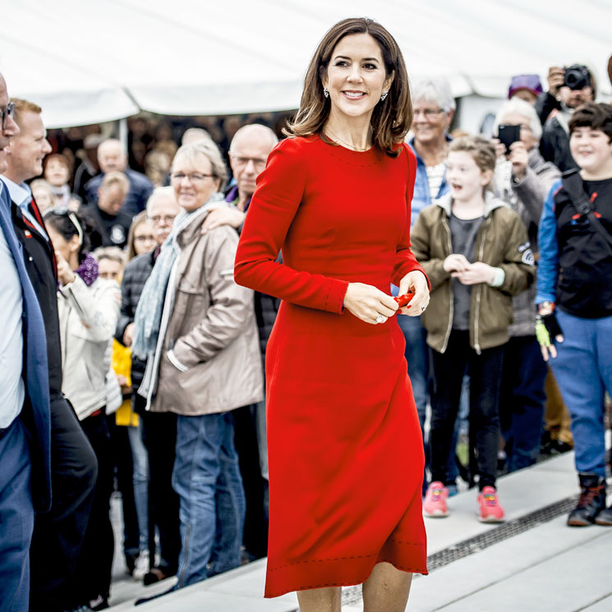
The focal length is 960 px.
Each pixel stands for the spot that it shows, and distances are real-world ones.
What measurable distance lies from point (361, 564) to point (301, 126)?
134 cm

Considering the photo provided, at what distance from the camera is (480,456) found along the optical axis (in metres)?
5.17

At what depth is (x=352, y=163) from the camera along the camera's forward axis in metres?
2.94

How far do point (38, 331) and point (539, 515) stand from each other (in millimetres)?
3112

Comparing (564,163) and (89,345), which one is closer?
(89,345)

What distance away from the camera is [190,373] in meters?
4.65

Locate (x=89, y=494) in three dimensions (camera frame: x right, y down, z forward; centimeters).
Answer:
(-84, 73, 373)

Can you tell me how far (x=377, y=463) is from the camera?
9.56ft

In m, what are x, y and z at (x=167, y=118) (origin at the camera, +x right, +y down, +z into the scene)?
(-1.86, -2.51, 12.88)

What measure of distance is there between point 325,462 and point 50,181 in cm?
690

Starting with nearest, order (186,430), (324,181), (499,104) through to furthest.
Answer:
(324,181), (186,430), (499,104)

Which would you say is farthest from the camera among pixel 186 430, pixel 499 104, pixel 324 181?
pixel 499 104

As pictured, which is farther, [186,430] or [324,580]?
[186,430]

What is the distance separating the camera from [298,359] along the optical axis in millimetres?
2949

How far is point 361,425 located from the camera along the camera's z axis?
2.94 m

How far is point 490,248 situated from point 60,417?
2.62 metres

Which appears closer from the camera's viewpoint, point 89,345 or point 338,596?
point 338,596

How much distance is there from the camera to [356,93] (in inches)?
115

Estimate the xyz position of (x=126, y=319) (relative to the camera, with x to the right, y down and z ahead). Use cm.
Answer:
(-101, 8, 540)

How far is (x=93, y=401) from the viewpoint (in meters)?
4.74

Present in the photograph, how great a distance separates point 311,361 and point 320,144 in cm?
66

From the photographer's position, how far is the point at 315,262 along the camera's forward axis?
2.94 meters

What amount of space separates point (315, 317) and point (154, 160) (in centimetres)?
856
